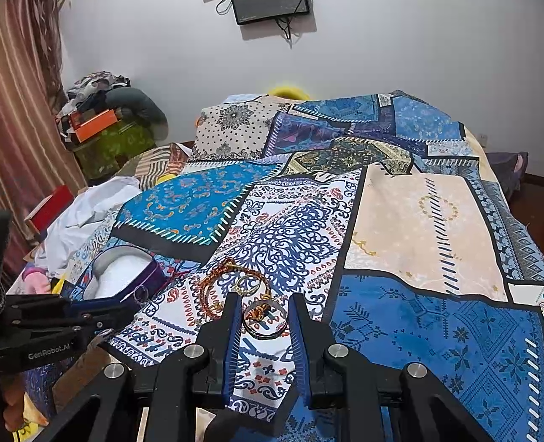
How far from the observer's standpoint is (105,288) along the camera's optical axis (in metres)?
0.246

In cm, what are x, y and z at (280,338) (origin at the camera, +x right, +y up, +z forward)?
(0.6, -7.6, 15.9)

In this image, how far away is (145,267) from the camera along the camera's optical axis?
0.831 ft

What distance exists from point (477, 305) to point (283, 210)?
0.817ft

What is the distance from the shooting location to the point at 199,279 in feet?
0.717

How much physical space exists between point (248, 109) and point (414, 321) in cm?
66.7

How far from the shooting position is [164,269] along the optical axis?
297 millimetres

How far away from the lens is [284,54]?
123.7cm

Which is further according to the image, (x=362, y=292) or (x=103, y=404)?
(x=362, y=292)

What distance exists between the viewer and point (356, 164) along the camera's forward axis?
1.471 ft

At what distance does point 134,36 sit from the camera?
4.113ft

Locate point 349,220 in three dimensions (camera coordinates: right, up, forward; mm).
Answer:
(78, 1, 255)

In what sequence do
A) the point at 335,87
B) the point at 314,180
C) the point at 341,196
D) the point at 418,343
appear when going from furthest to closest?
1. the point at 335,87
2. the point at 314,180
3. the point at 341,196
4. the point at 418,343

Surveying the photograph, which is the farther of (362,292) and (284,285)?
(284,285)

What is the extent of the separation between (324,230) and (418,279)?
100mm

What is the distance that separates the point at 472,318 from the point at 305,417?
14.5 cm

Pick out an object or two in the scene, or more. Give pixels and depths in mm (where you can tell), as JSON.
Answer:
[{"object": "gold bangle", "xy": [265, 321]}, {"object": "bed", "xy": [429, 228], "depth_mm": 251}, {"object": "white wall", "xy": [416, 43], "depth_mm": 983}]

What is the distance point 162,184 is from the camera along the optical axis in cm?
43.2
